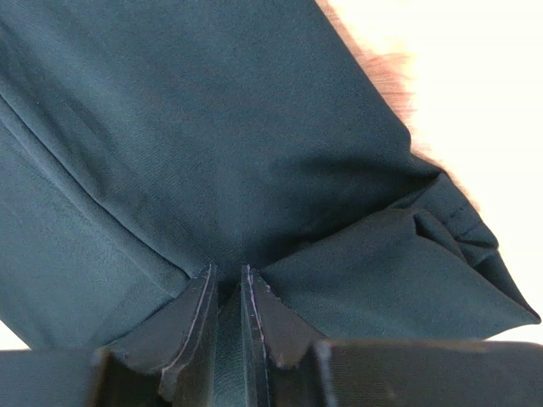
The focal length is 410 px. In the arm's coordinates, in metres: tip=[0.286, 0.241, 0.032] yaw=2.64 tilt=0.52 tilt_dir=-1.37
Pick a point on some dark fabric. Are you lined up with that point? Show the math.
Dark fabric: at (105, 144)
Going straight down, the gripper lands at: (240, 255)
Error right in the image ≈ -0.054 m
Error up in the image ≈ 0.040 m
Image right, in the arm's axes = (cos(yaw), sin(yaw)) = (cos(2.64), sin(2.64)) = (-0.877, 0.481)
Image up, in the arm's axes = (-sin(yaw), cos(yaw)) = (-0.481, -0.877)
Move = error right × image right + error up × image up = -0.054 × (-0.877, 0.481) + 0.040 × (-0.481, -0.877) = (0.028, -0.061) m
Goal = tip + move = (0.286, 0.241) + (0.028, -0.061) = (0.314, 0.180) m
Distance to move = √(0.028² + (-0.061)²) = 0.067 m
Lined up (within 0.02 m)? 0.067 ≥ 0.02, so no
